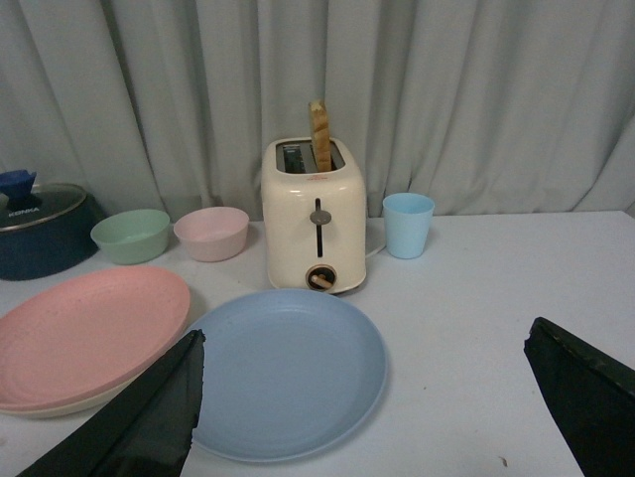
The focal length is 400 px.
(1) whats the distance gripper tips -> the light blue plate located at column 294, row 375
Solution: 34 cm.
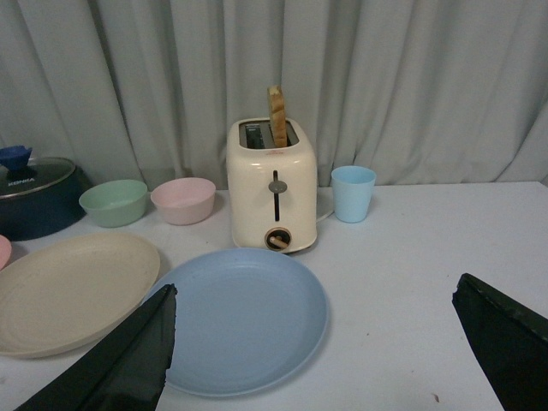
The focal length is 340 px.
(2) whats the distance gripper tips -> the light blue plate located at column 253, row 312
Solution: 35 cm.
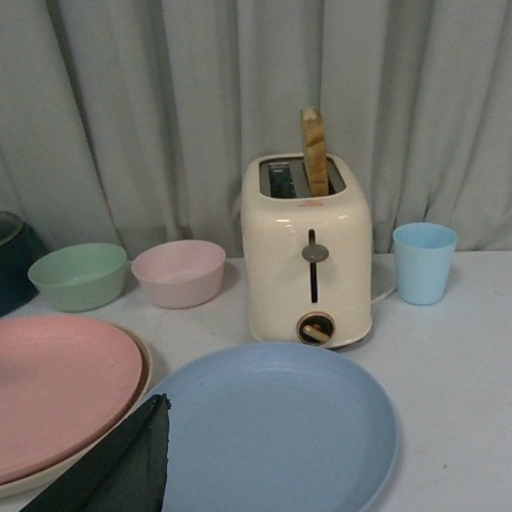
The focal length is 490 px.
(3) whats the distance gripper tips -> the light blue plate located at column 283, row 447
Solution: 34 cm.
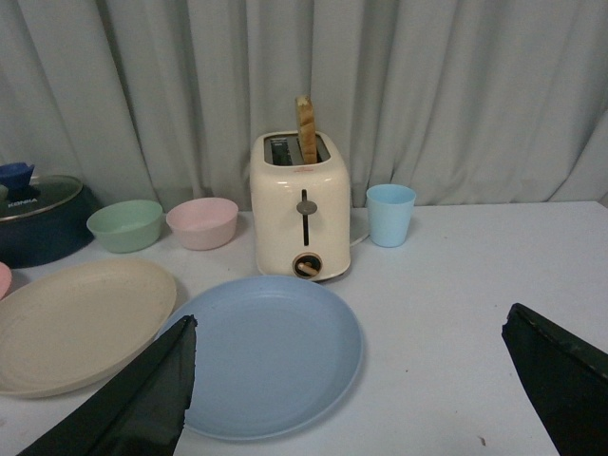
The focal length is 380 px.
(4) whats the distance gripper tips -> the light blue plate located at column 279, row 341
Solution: 36 cm.
